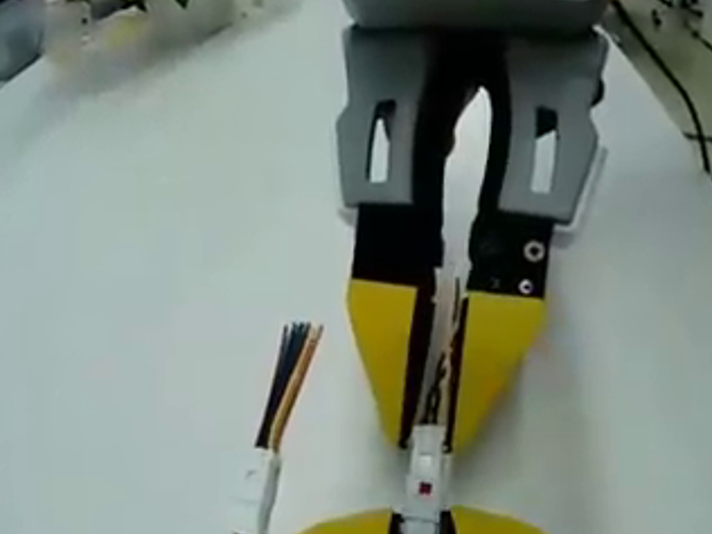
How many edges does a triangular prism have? Nine edges
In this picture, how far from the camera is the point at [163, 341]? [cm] Roughly 21.8 cm.
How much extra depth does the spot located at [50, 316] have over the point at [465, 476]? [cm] Roughly 9.2 cm.
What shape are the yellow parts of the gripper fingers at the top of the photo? They are wedge-shaped, tapering toward their tips.
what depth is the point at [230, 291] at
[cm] Roughly 23.6 cm.
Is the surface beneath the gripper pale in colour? Yes, the surface beneath the gripper is pale.
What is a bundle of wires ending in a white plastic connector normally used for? Making electrical connections
